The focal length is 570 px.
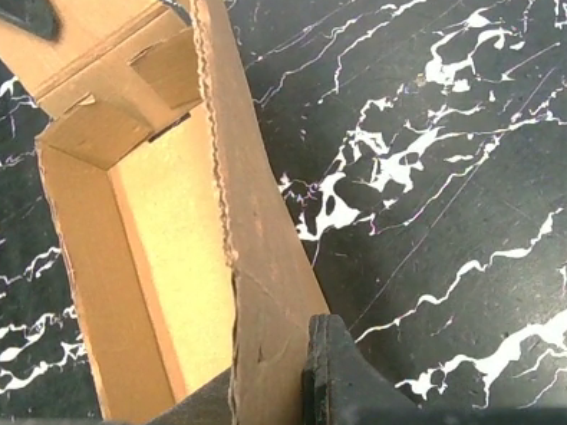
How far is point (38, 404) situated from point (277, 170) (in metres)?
0.18

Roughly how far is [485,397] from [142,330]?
15.9 centimetres

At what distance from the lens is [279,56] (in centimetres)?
30.9

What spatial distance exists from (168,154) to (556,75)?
195mm

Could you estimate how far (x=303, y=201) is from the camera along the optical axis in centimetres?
27.8

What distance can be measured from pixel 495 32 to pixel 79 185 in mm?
216

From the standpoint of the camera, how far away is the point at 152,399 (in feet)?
0.84

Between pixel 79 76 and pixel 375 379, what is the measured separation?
24.2 centimetres

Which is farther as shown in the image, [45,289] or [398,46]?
[45,289]

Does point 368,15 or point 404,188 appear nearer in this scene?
point 404,188

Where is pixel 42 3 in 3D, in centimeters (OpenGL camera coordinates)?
(-10.7, 9.3, -27.0)

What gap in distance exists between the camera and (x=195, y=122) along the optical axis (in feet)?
1.03

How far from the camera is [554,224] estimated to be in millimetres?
225

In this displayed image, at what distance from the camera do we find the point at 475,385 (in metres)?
0.22

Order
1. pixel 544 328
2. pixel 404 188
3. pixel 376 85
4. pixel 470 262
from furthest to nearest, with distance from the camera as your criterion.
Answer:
pixel 376 85, pixel 404 188, pixel 470 262, pixel 544 328

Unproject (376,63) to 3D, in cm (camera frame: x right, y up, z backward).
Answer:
(4.7, 7.3, -28.3)

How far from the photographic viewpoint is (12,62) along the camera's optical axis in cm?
28.6

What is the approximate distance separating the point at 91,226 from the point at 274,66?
12.5 centimetres

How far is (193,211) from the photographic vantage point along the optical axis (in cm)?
29.6

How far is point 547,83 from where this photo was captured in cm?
24.4

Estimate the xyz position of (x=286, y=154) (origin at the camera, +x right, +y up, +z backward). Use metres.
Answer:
(0.002, 0.029, -0.290)

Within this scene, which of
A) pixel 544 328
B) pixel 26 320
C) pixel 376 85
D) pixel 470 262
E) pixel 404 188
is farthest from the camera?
pixel 26 320

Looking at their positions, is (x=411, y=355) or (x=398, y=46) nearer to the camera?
(x=411, y=355)
